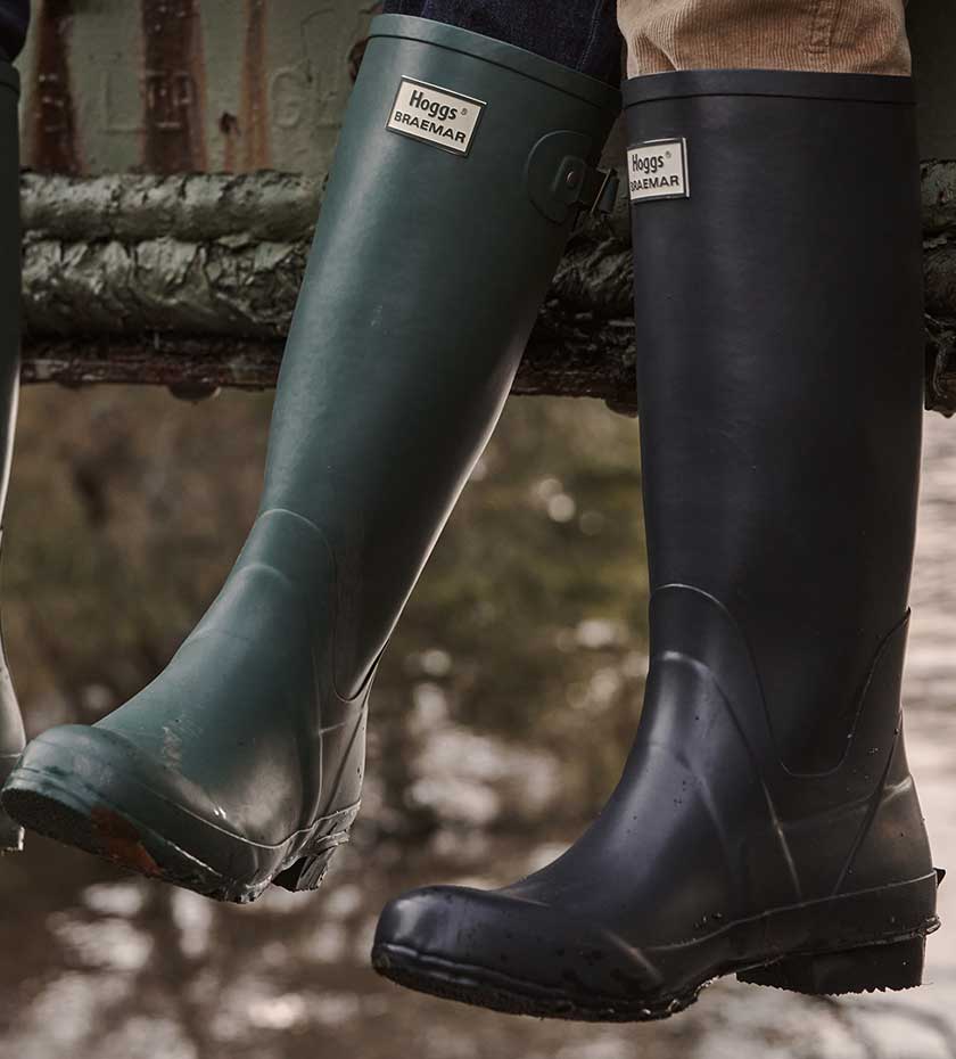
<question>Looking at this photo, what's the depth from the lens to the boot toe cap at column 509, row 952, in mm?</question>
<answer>1047 mm.</answer>
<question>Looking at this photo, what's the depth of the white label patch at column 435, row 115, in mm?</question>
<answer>1200 mm.</answer>
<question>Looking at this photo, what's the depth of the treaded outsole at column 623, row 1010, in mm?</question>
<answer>1061 mm.</answer>
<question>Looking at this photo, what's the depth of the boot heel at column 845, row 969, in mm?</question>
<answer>1138 mm.</answer>
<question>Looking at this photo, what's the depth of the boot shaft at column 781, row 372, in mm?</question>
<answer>1109 mm.</answer>
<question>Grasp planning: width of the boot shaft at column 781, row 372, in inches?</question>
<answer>4.8 in.</answer>
